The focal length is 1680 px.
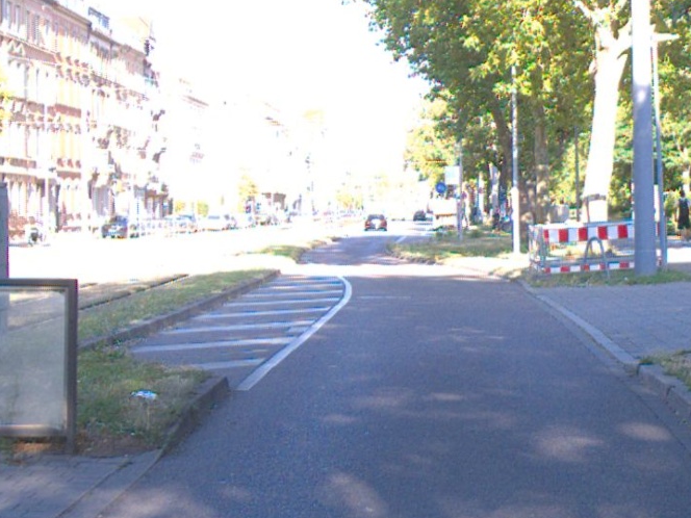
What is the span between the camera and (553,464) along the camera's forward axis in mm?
9401

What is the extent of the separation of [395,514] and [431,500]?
376 mm

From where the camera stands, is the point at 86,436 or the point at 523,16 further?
the point at 523,16

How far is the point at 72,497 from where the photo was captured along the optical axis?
8391mm

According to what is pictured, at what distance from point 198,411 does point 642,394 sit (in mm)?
3480

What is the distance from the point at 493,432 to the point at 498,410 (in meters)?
0.90

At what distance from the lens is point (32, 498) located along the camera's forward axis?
837cm

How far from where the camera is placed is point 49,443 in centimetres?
979

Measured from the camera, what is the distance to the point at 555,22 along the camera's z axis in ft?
144

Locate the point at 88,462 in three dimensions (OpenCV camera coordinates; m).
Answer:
(-1.41, 1.07, 9.50)

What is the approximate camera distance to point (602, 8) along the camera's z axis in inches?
1563

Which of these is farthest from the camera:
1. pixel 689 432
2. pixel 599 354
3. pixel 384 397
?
pixel 599 354

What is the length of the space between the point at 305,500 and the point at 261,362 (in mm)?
7112

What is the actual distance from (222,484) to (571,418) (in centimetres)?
314

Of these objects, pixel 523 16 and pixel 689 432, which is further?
pixel 523 16

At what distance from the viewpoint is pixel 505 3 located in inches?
1668

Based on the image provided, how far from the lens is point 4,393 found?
12.1 meters

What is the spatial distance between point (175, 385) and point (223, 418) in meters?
0.60

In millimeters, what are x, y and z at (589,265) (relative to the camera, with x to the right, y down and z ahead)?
(4980, 147, 34023)

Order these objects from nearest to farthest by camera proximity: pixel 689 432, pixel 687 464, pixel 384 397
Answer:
pixel 687 464 → pixel 689 432 → pixel 384 397

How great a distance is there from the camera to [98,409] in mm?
10444

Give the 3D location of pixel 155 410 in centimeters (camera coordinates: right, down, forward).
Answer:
(-115, 87, 1044)

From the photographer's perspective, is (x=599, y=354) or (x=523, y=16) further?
(x=523, y=16)
